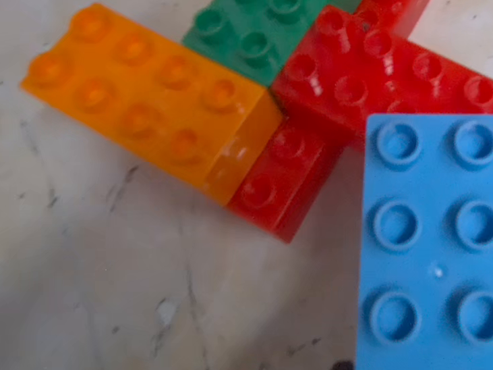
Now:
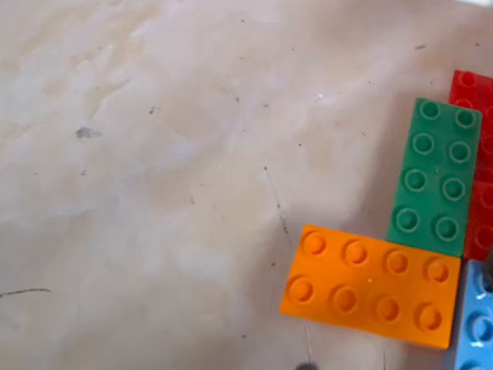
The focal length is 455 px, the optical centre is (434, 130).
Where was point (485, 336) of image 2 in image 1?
moved
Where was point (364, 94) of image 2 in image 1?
out of view
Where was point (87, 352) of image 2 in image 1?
out of view
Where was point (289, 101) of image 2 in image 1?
out of view
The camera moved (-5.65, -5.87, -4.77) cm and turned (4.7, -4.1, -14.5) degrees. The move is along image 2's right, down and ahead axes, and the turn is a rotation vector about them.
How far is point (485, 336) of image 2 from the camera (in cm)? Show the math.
Match in image 1: it moved, so can't triangulate
Depth ≈ 16.5 cm
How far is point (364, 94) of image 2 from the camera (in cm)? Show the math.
Match in image 1: out of view, so can't triangulate
Depth ≈ 25.3 cm
